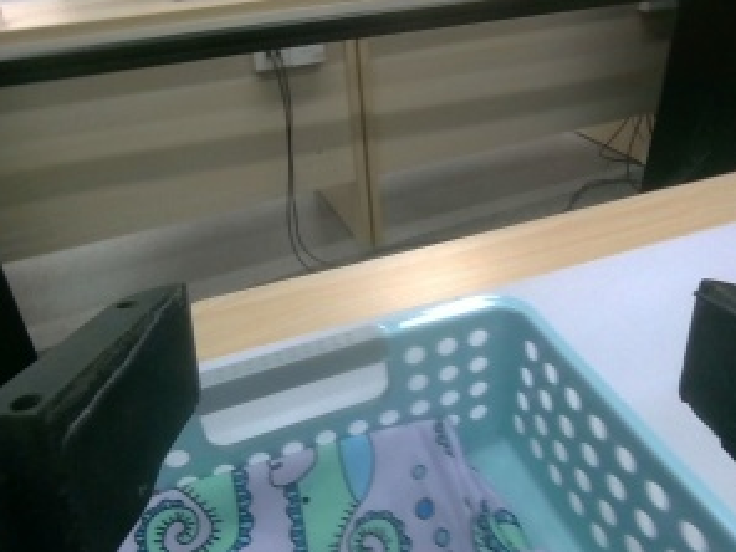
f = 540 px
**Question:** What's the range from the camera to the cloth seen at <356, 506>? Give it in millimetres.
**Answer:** 225 millimetres

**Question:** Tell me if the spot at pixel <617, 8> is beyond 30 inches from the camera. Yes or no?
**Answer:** Yes

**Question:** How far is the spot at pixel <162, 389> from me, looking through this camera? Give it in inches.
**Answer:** 3.2 inches

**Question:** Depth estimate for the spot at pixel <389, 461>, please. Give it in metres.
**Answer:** 0.236 metres

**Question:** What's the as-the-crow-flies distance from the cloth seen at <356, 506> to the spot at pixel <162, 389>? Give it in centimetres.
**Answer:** 16.5 centimetres

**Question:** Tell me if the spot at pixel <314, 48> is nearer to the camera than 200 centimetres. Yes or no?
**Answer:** Yes

